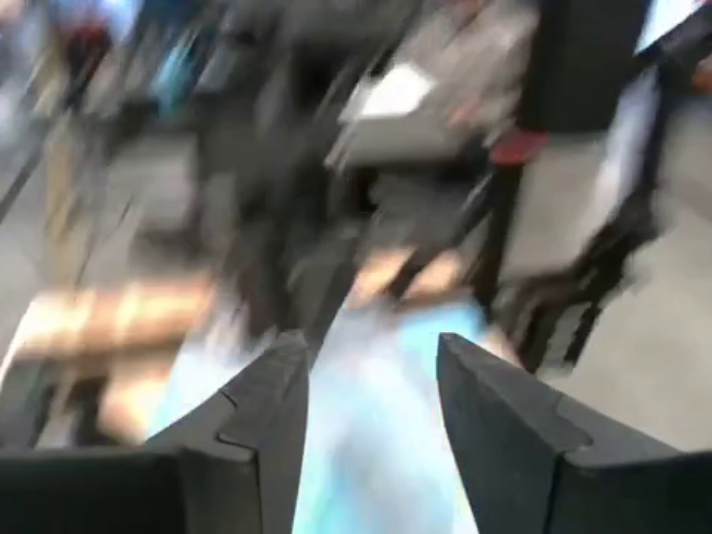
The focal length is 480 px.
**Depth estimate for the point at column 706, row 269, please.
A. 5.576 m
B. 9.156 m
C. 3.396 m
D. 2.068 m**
D

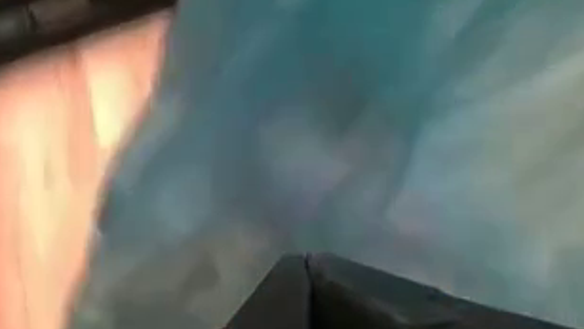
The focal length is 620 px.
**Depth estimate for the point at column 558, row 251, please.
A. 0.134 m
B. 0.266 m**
B

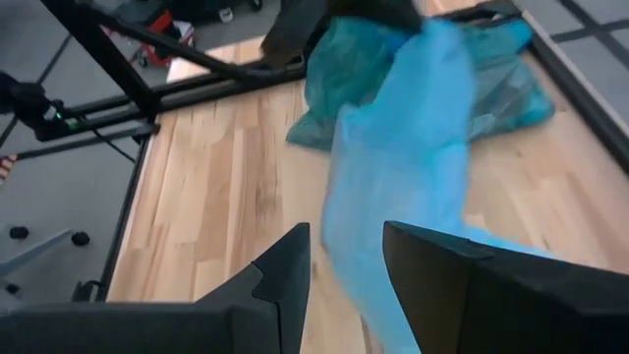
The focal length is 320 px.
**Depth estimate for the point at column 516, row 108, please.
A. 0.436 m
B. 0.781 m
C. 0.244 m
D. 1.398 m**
A

